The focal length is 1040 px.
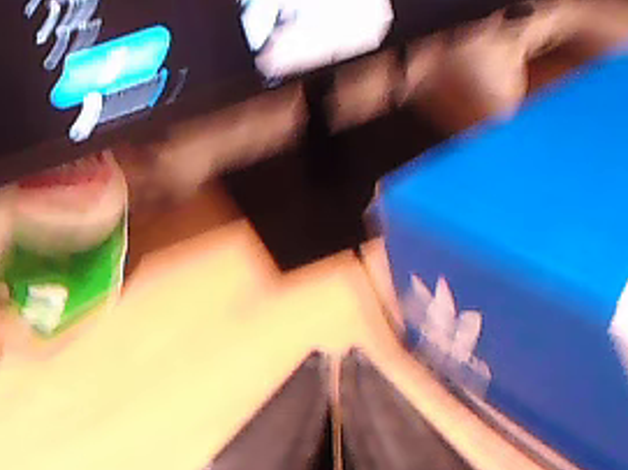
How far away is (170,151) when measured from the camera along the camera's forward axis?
0.784m

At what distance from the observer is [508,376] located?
0.528 meters

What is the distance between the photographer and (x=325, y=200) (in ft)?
2.588

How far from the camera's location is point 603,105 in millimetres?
610

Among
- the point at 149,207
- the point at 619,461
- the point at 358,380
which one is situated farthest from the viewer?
the point at 149,207

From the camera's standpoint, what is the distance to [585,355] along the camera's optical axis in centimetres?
46.7

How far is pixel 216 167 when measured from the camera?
0.808m

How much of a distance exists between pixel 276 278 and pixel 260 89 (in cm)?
13.7

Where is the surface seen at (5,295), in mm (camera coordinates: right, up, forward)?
(-209, -41, 717)

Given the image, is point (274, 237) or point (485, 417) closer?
point (485, 417)

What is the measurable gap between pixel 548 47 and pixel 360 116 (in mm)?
172

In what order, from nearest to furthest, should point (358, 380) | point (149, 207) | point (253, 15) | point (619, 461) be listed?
point (358, 380), point (619, 461), point (253, 15), point (149, 207)

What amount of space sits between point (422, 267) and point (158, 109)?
0.195 m

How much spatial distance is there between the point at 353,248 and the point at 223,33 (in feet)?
0.600

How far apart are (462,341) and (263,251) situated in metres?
0.227

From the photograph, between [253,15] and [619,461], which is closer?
[619,461]

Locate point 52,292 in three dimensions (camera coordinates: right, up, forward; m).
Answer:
(-0.174, -0.038, 0.700)

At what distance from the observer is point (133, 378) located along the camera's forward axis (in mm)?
643

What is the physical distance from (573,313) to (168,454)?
0.790 feet

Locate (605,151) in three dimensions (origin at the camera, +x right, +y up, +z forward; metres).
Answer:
(0.157, 0.045, 0.563)

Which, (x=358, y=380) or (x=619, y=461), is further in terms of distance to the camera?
(x=619, y=461)

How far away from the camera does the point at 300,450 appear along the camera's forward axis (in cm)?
10.4

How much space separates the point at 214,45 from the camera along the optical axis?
631 mm
